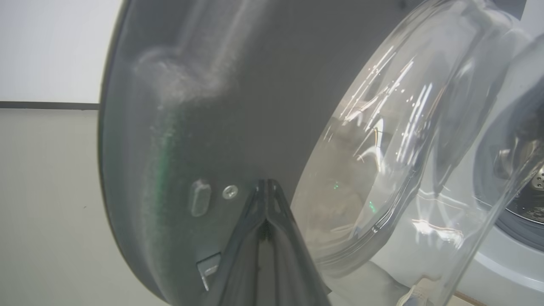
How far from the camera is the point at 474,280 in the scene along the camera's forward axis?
0.406m

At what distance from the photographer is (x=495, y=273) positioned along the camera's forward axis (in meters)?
0.378

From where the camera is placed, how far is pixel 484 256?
1.260ft

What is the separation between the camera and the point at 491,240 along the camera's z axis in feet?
1.215

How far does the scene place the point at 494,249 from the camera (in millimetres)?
371
